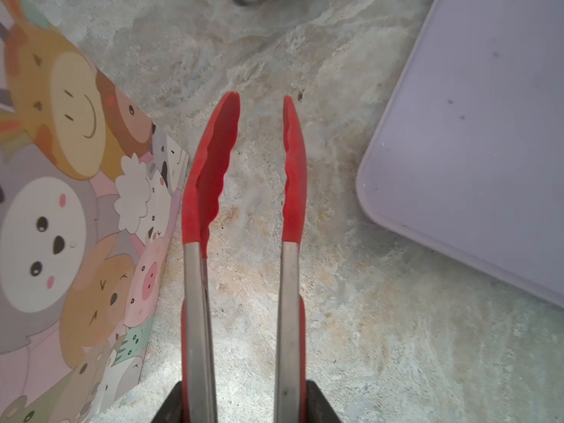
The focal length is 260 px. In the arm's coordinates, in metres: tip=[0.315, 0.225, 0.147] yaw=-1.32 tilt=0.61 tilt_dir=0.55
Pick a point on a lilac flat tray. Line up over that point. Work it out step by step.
Lilac flat tray: at (507, 160)
Going straight down, the gripper lands at: (241, 397)
Error right in the image ≈ 0.180 m
Error up in the image ≈ 0.123 m
Image right, in the arm's axes = (cos(yaw), sin(yaw)) = (cos(-1.32), sin(-1.32)) = (0.248, -0.969)
Image up, in the arm's axes = (-sin(yaw), cos(yaw)) = (0.969, 0.248)
Move = error right × image right + error up × image up = 0.180 × (0.248, -0.969) + 0.123 × (0.969, 0.248) = (0.164, -0.144) m
New position = tip + move = (0.315, 0.225) + (0.164, -0.144) = (0.479, 0.081) m
Length of the move = √(0.164² + (-0.144)²) = 0.218 m
Lined up before the move (within 0.02 m)? 0.218 ≥ 0.02, so no
